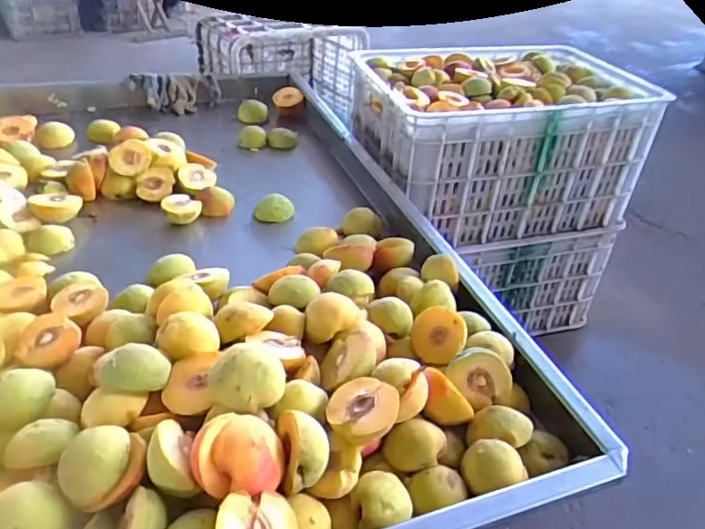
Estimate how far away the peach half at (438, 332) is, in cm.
63.0
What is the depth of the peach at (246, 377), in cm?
50.1
